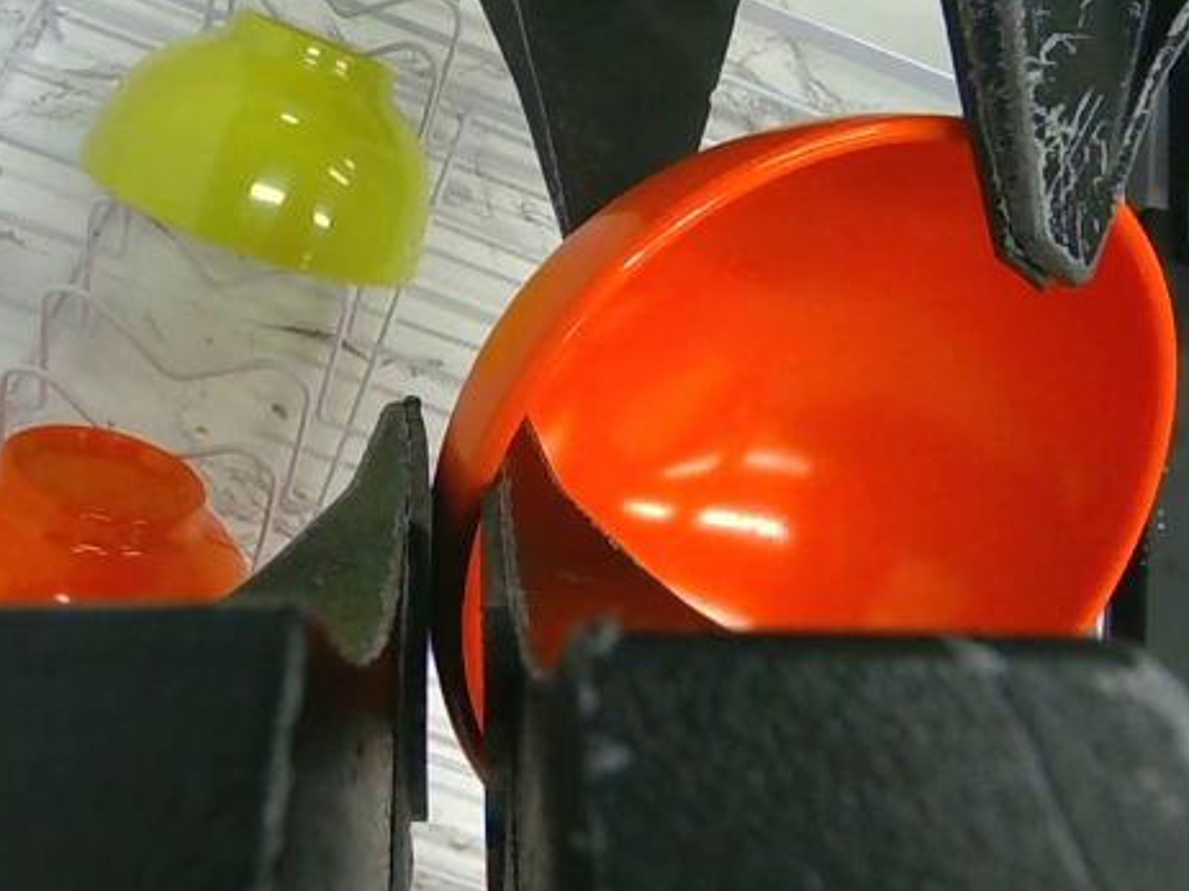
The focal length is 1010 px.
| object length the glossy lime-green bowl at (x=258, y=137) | 95 millimetres. |
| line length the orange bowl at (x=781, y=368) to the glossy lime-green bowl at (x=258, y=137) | 167 millimetres. |
